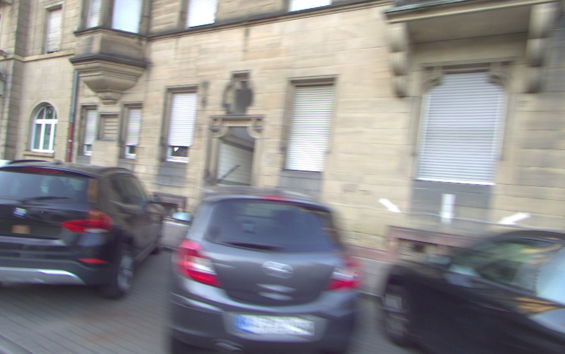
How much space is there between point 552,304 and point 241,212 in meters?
2.22

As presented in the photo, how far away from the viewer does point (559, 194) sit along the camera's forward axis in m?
6.94

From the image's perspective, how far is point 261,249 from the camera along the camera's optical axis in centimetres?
296

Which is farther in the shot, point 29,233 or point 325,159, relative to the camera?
point 325,159

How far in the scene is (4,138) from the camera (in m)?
15.6

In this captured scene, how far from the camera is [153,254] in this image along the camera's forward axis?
719cm

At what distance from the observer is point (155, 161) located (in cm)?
1169

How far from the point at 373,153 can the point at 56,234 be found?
253 inches

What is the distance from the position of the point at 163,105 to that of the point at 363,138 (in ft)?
20.8

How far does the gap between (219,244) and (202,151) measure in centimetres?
815

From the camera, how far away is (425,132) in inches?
327

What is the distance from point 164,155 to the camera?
1176cm

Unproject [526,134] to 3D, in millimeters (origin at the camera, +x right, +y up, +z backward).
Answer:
(4345, 716, -7257)

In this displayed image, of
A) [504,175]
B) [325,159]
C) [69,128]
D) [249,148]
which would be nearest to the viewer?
[504,175]

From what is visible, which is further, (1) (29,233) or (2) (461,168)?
(2) (461,168)

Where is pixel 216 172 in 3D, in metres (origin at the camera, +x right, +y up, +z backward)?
(-1.86, 0.13, -10.85)

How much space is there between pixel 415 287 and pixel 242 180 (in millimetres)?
8805

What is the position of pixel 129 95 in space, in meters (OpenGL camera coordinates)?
(-4.96, 2.53, -12.56)

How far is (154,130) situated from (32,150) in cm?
738

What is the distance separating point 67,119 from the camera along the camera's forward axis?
14.2 m

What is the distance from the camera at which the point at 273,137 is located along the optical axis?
32.1 feet

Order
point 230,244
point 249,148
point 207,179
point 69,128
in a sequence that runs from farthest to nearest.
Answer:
1. point 69,128
2. point 249,148
3. point 207,179
4. point 230,244

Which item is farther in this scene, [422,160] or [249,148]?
[249,148]
